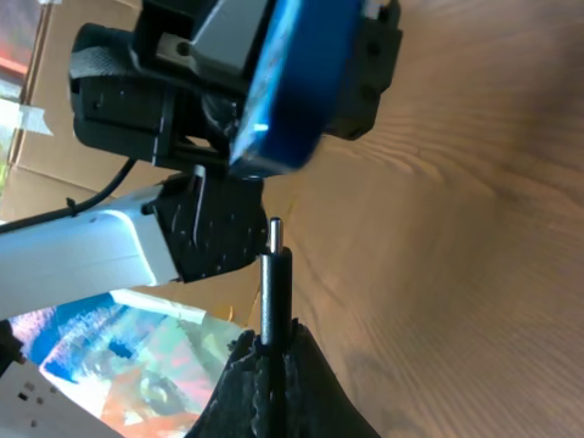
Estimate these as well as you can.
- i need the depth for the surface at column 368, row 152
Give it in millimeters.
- 578 millimeters or so.
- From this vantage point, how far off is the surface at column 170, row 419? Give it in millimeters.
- Around 968 millimeters.
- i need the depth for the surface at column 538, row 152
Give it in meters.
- Close to 0.289 meters.
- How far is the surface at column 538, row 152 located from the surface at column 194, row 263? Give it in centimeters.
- Best guess: 25.0 centimeters.
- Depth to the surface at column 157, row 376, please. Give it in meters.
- It's roughly 0.939 meters from the lens.
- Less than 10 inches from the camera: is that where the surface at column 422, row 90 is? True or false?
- False
